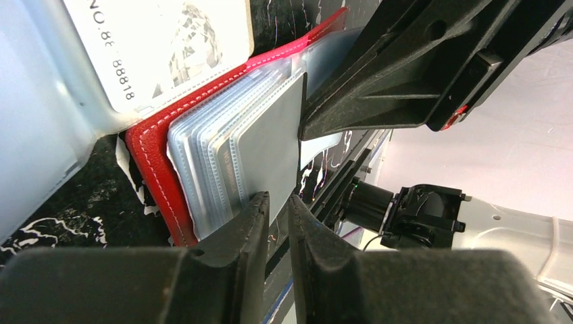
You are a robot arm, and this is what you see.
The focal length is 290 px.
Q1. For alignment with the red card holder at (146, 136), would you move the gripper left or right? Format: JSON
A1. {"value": "left"}

